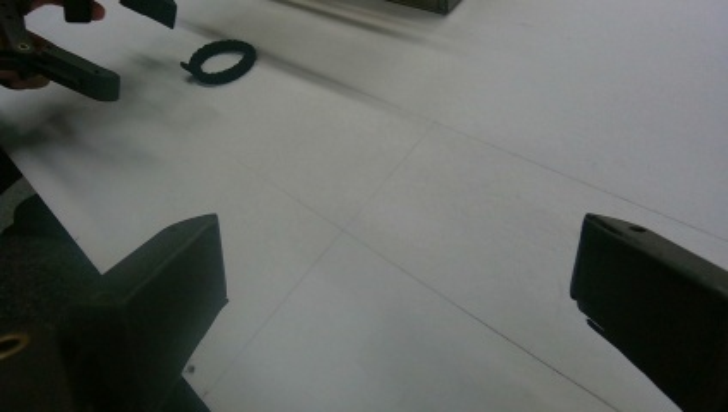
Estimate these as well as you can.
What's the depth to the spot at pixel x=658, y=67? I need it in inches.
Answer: about 8.8in
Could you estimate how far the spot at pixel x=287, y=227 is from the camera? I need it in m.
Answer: about 0.219m
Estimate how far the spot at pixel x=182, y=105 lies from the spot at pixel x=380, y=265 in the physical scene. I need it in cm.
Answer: about 21.9cm
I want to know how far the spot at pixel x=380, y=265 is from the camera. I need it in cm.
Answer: about 19.4cm
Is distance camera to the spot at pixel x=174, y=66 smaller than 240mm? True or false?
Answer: false
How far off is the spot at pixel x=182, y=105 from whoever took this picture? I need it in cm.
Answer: about 30.1cm
